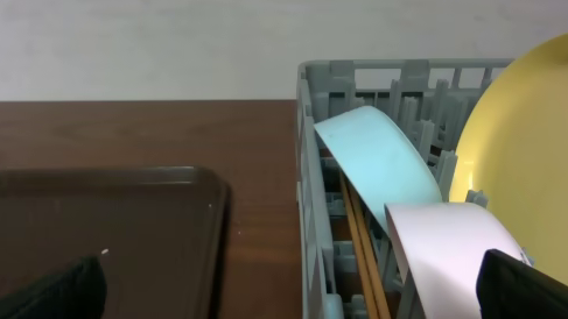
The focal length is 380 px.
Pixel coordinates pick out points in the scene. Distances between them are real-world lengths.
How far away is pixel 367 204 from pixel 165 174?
256 mm

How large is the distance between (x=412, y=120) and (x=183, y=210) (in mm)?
301

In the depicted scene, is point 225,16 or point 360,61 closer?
point 360,61

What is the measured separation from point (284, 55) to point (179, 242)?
1.144 ft

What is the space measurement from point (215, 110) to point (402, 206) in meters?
0.441

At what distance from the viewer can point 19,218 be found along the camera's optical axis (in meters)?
0.367

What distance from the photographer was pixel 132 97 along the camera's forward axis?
611 mm

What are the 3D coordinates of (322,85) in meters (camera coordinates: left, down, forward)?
(-0.049, -0.094, 0.480)

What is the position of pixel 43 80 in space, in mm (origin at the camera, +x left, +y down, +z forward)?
(385, -126, 598)

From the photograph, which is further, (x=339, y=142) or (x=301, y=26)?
(x=301, y=26)

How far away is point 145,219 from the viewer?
36.5 cm

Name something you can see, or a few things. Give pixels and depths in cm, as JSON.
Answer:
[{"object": "yellow plate", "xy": [567, 161], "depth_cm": 24.7}, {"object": "light blue bowl", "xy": [381, 149], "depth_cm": 25.2}, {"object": "white bowl", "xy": [444, 254], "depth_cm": 16.1}, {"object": "chopsticks", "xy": [363, 260], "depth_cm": 29.7}]

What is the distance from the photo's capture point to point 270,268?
0.318 meters

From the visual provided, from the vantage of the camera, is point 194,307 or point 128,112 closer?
point 194,307

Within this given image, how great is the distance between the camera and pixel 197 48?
57.3 centimetres

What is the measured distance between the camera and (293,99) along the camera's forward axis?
0.614 metres

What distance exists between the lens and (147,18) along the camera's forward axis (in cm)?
55.1

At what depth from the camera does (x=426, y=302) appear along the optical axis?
0.150 metres
